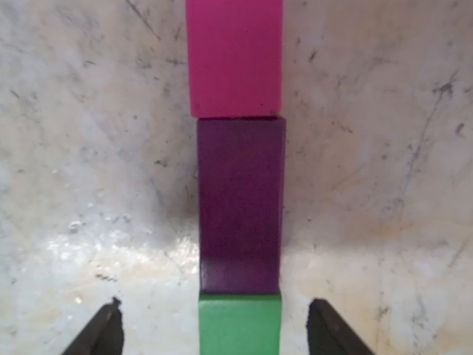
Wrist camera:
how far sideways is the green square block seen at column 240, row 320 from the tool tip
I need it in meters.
right by 0.011 m

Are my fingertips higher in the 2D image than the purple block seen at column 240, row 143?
no

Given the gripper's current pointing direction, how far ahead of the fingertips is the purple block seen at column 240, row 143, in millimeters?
about 29 mm

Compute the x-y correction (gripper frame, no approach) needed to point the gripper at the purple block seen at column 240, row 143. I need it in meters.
right by 0.009 m and up by 0.046 m

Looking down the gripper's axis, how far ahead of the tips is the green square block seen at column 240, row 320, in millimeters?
about 12 mm

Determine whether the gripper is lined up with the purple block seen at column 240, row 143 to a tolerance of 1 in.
no

